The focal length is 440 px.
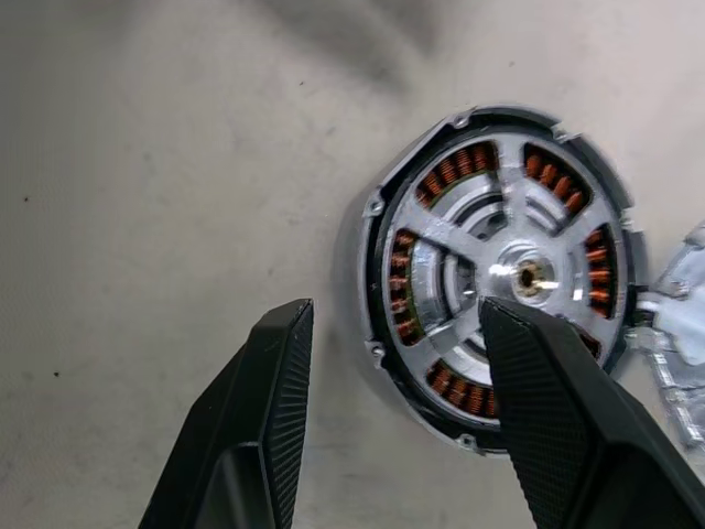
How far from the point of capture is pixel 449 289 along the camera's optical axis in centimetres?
11.4

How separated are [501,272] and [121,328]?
99mm

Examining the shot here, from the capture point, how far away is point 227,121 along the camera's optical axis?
118 millimetres

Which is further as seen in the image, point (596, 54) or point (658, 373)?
point (596, 54)

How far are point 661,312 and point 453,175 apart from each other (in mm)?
74

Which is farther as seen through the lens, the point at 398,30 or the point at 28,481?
the point at 398,30

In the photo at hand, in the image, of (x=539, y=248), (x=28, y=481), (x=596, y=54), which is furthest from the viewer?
(x=596, y=54)

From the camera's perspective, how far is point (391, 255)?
10.8cm

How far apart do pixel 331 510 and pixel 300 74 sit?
12.4 cm

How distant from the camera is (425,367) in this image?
110mm

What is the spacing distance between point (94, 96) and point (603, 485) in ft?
0.431

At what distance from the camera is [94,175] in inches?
4.22

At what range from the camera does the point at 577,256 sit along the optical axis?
129 millimetres

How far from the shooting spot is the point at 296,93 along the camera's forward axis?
0.409ft

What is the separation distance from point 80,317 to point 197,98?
63 mm

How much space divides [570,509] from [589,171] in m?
0.099

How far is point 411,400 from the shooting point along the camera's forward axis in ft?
0.349

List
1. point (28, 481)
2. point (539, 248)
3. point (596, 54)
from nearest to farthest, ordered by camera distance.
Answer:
point (28, 481), point (539, 248), point (596, 54)

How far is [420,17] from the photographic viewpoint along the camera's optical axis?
5.53 inches

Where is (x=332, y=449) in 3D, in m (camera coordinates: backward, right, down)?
(-0.122, -0.005, 0.052)

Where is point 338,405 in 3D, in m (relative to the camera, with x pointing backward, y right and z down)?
(-0.124, -0.003, 0.040)

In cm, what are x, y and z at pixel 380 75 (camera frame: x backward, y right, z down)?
(-13.4, 1.0, -5.8)
